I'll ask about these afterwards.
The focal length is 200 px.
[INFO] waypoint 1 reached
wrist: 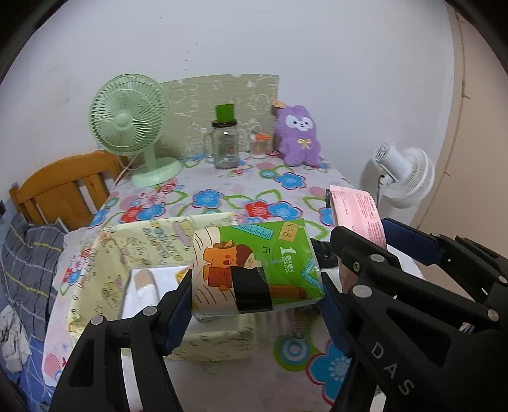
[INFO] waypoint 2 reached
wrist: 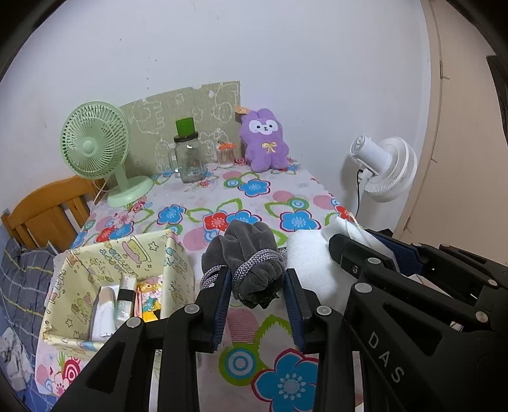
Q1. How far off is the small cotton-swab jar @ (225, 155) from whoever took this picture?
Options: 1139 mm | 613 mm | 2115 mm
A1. 613 mm

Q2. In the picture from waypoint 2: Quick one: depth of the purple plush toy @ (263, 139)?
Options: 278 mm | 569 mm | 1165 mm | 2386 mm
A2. 569 mm

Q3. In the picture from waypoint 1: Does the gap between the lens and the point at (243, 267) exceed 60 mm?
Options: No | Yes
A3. Yes

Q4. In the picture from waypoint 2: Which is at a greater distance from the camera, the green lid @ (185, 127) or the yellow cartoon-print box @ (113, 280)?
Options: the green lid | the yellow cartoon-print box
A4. the green lid

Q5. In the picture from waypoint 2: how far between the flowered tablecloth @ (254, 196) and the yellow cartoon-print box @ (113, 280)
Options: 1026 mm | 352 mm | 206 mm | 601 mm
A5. 352 mm

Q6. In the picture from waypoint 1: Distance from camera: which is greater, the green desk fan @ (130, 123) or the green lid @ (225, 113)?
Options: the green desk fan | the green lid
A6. the green lid

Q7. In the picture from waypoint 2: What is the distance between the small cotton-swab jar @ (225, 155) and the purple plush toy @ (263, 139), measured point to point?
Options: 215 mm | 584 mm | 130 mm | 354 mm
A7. 130 mm

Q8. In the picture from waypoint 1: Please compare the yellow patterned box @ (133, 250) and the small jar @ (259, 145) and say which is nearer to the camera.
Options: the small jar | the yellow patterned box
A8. the yellow patterned box

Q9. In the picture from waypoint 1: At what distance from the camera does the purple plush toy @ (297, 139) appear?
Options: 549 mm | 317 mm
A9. 549 mm

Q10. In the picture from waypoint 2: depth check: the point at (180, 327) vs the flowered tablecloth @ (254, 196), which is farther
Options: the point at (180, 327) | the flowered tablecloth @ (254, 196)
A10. the flowered tablecloth @ (254, 196)

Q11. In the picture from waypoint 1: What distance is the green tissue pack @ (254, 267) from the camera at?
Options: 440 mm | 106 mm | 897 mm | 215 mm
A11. 106 mm

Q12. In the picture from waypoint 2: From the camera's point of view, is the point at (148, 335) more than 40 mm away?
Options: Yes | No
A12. Yes

